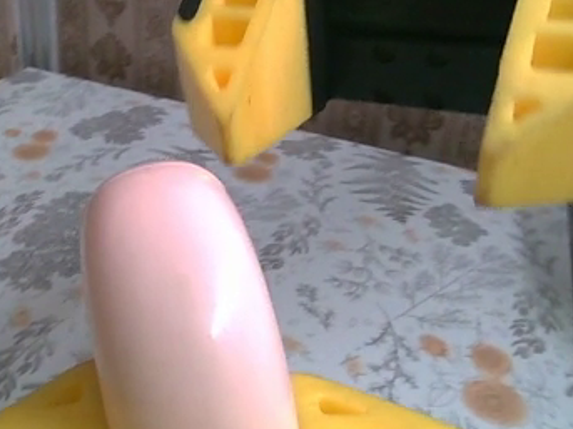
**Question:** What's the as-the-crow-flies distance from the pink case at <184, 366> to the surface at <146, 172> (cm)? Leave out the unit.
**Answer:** 2.3

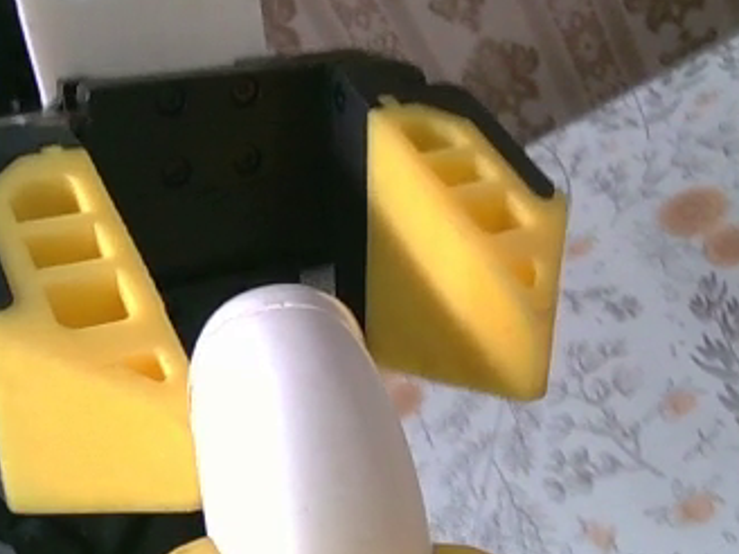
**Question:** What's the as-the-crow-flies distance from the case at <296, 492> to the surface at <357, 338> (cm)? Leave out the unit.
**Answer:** 2.0

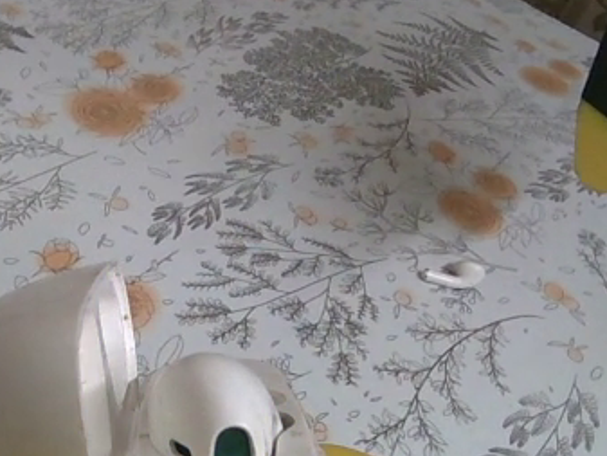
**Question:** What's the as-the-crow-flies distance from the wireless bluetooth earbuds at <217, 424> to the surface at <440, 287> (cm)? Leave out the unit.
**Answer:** 31.7

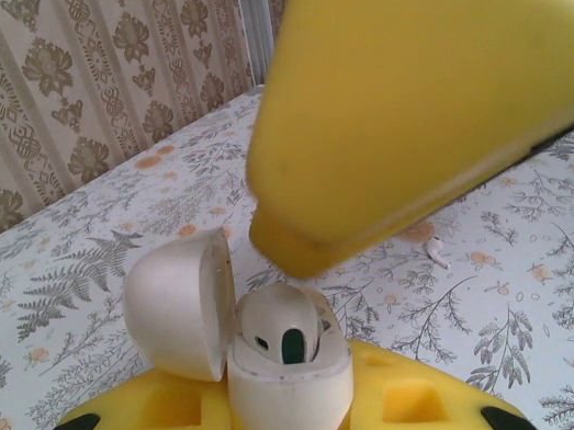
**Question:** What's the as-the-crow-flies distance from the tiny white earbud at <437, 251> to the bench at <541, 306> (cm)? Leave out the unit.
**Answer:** 9.4

